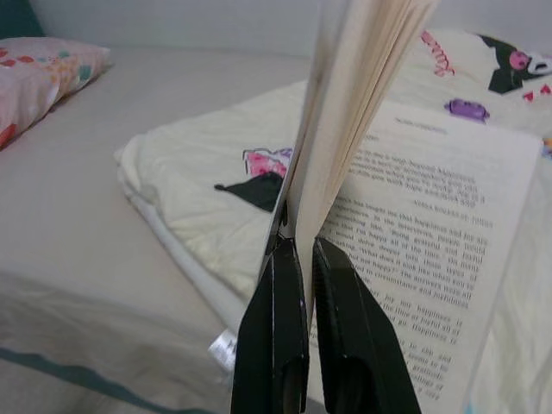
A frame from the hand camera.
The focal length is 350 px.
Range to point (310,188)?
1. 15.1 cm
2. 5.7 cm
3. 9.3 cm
3.
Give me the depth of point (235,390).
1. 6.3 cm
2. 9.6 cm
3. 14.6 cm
1.
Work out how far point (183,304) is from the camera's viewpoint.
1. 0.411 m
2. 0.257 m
1.
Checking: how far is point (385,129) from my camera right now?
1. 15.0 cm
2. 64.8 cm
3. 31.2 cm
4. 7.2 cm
1.
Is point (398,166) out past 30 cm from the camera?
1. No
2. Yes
1.
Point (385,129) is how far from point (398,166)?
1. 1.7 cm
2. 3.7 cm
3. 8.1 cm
1.
